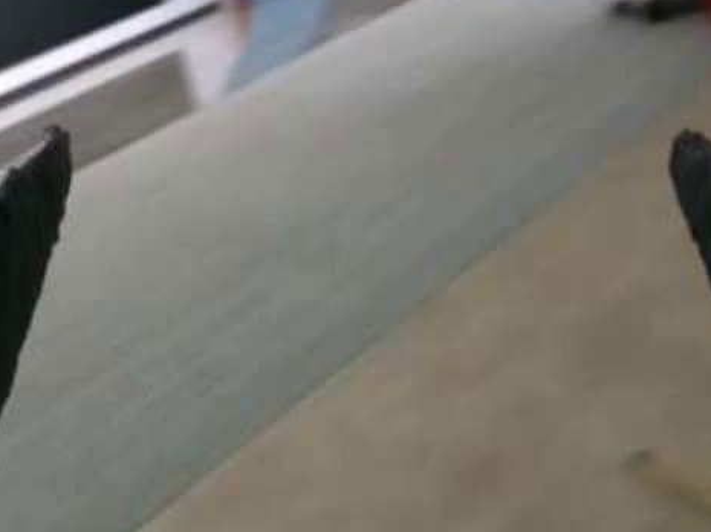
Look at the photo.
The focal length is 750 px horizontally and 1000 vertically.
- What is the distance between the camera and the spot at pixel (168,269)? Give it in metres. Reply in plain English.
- From the viewpoint of this photo, the spot at pixel (168,269) is 1.57 m away.
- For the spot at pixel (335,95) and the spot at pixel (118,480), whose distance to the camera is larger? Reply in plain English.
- Of the spot at pixel (335,95) and the spot at pixel (118,480), the one farther from the camera is the spot at pixel (335,95).
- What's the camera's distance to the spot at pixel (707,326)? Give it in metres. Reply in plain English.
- Measured from the camera, the spot at pixel (707,326) is 0.79 m away.
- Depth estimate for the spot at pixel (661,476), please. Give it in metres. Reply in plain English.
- The spot at pixel (661,476) is at a depth of 0.66 m.
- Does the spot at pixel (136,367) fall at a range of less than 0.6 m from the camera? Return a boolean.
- False
